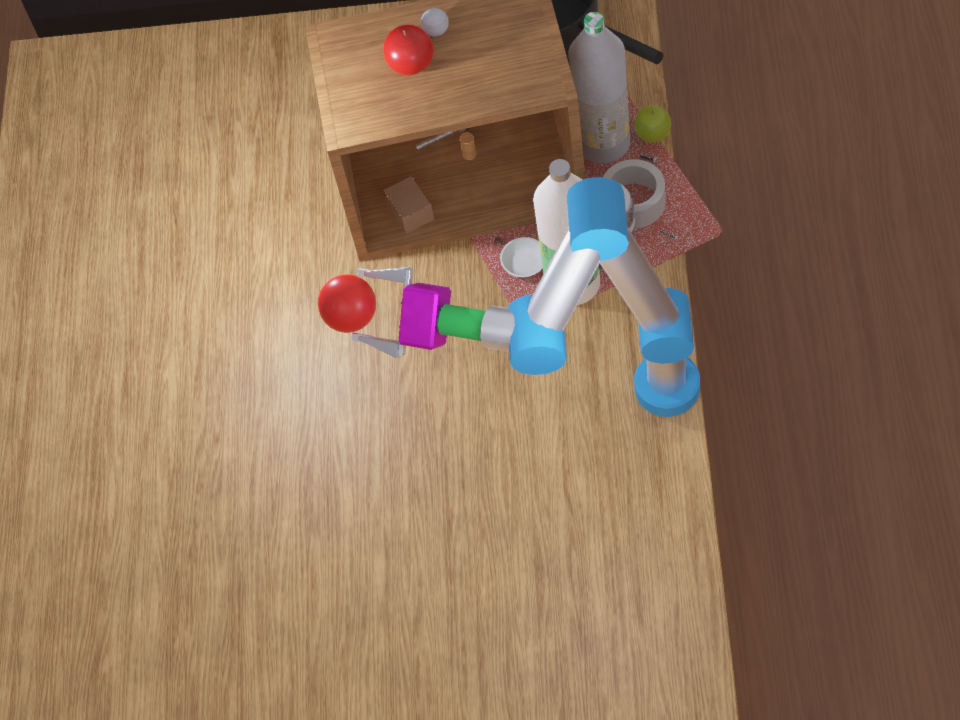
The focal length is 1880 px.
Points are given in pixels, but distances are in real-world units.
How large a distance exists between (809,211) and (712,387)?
17.83 inches

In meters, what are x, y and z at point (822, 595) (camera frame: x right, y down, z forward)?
(0.618, 0.425, 3.394)

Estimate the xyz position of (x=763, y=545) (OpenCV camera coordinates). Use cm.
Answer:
(52.1, 34.1, 345.5)

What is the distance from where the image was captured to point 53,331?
305.5 centimetres

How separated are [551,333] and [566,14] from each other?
0.951 metres

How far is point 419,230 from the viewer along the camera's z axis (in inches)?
120.36

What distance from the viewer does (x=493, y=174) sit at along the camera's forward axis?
309.8 cm

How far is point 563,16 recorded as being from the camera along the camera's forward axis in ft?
10.727

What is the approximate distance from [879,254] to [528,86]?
118.6cm

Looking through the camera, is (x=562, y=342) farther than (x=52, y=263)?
No

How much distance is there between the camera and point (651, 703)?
8.650 ft

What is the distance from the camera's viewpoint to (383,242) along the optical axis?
3053 millimetres

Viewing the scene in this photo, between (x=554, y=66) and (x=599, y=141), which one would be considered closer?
(x=554, y=66)

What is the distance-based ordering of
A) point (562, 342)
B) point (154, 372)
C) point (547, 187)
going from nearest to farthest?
point (562, 342) → point (547, 187) → point (154, 372)

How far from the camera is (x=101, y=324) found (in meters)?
3.052

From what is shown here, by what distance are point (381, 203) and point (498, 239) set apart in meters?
0.206

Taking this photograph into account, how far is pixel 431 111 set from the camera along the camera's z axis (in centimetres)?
281.8
